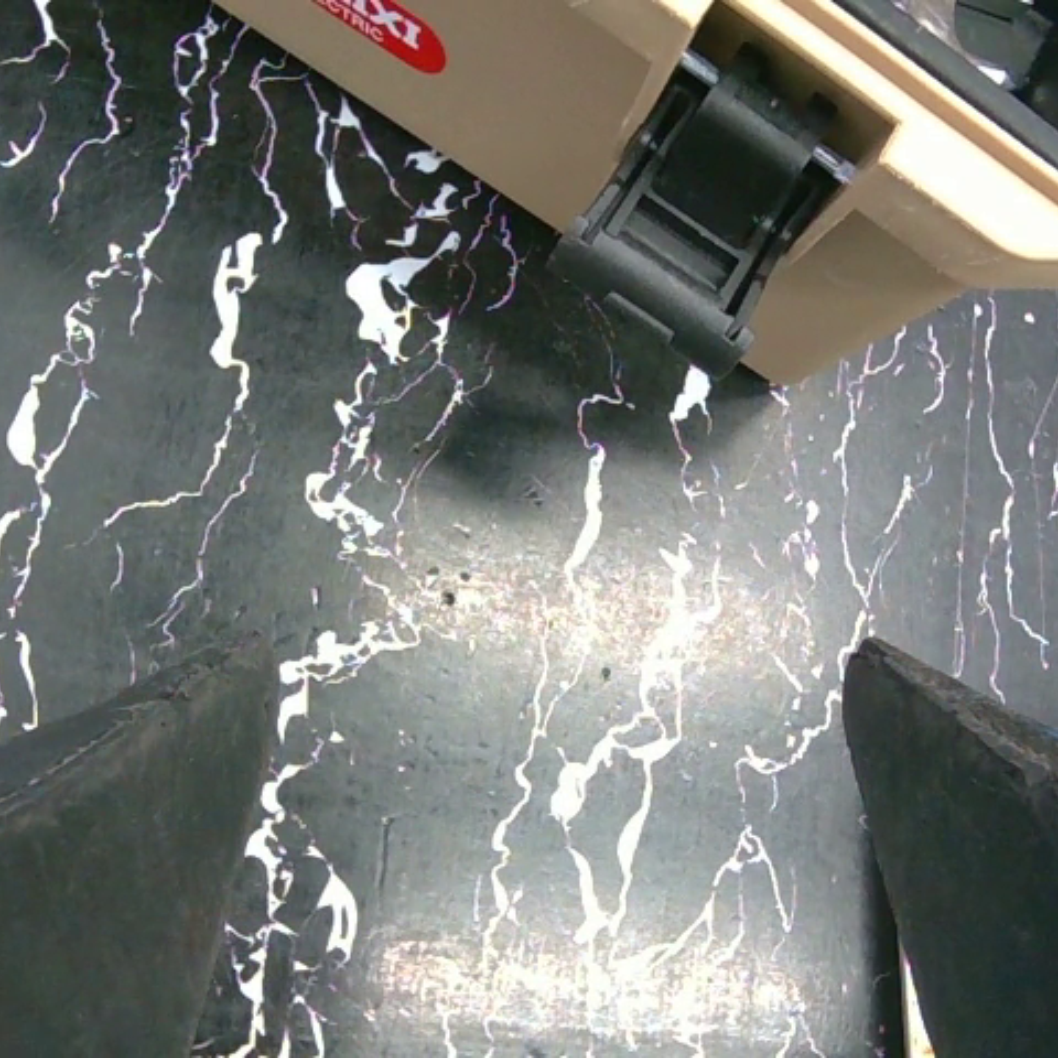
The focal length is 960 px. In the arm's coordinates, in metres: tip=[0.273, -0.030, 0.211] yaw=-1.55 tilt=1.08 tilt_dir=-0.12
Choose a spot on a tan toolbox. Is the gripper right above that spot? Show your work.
Tan toolbox: at (787, 175)
Where the gripper would land: (426, 690)
Gap right in the image ≈ 0.068 m
Gap up in the image ≈ 0.120 m
Image right, in the arm's axes = (cos(yaw), sin(yaw)) = (cos(-1.55), sin(-1.55)) = (0.021, -1.000)
Image up, in the arm's axes = (-sin(yaw), cos(yaw)) = (1.000, 0.021)
Move = gap right × image right + gap up × image up = 0.068 × (0.021, -1.000) + 0.120 × (1.000, 0.021) = (0.121, -0.065) m
Goal = tip + move = (0.273, -0.030) + (0.121, -0.065) = (0.394, -0.095) m
Length of the move = √(0.121² + (-0.065)²) = 0.137 m
Lined up (within 0.02 m)? 0.137 ≥ 0.02, so no
